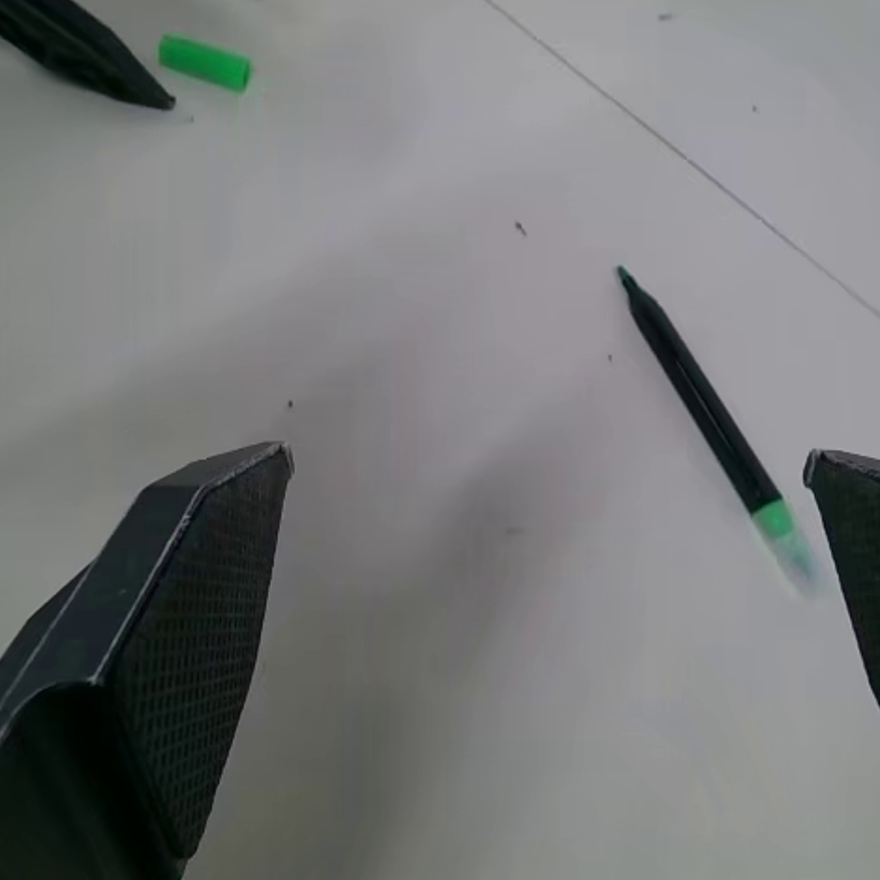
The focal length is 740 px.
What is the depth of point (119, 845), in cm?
6.2
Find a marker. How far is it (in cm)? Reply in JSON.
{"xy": [749, 477], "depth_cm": 25.0}
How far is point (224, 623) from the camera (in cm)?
7.6
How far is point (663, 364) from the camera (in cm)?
27.8
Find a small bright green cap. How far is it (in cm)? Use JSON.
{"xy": [186, 55], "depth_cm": 28.3}
